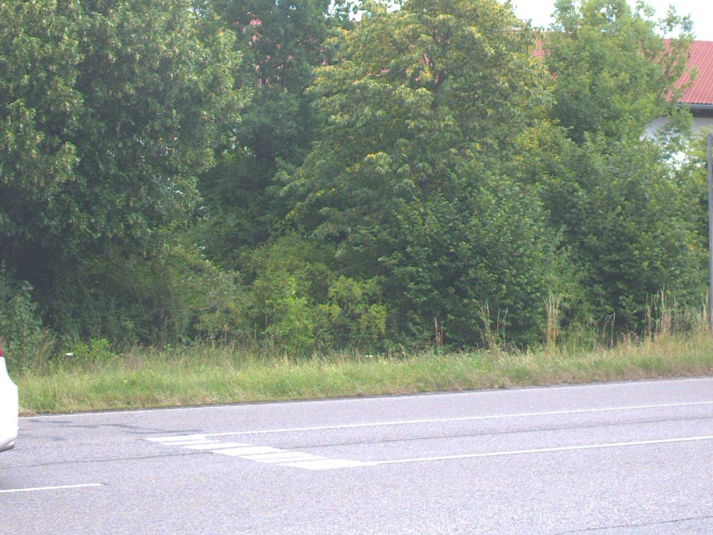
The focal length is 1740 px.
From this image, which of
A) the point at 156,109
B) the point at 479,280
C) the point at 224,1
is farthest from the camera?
the point at 224,1

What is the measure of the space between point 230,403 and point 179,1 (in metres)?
10.7

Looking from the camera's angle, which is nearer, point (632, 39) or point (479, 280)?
point (479, 280)

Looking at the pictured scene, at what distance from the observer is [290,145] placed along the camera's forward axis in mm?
36482

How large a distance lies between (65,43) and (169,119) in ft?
7.83

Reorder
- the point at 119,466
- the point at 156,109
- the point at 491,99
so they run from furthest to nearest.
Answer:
the point at 491,99
the point at 156,109
the point at 119,466

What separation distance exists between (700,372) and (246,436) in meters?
9.15

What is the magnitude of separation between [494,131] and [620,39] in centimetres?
693

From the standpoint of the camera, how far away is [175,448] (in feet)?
47.5

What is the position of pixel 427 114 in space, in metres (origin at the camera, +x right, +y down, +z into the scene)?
(1.25, -2.68, 30.61)

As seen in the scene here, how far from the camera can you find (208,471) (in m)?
12.4

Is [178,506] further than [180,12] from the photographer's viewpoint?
No

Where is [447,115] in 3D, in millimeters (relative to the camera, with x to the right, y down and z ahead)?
(1628, -2693, 31097)

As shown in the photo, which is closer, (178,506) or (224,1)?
(178,506)

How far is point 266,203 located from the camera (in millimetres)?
36727

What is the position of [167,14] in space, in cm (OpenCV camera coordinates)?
(-301, -399, 2769)

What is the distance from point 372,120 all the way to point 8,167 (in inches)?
297

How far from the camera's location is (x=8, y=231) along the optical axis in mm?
27085

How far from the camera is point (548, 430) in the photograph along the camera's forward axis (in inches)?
598

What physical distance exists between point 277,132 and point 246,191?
5.48ft

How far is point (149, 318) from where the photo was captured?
31689 millimetres

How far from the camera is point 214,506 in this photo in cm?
1043

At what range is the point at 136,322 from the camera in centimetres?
3144
